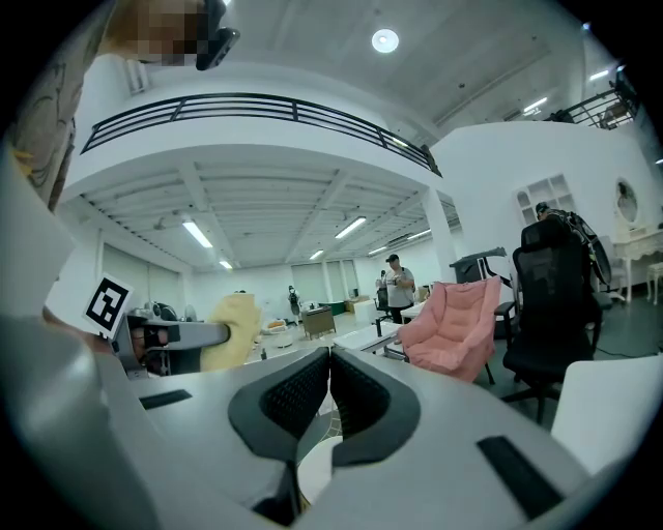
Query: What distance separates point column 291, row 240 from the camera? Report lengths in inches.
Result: 179.0
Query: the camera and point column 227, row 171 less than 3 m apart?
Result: yes
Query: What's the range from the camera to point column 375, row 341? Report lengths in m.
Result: 1.327
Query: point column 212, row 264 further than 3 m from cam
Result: yes
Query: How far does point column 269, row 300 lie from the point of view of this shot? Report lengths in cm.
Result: 526.8
